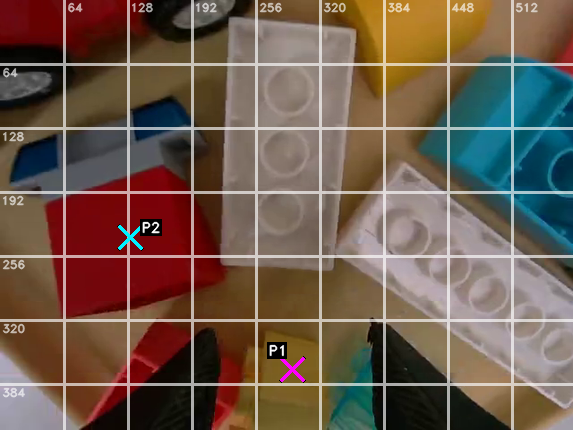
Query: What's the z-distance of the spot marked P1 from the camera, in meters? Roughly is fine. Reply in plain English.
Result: I'd estimate 0.10 m.
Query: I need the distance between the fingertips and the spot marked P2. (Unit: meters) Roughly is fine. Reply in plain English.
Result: Looks like 0.05 m.
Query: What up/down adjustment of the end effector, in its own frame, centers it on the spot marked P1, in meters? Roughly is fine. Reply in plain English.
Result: Moving 0.01 m down aligns it.
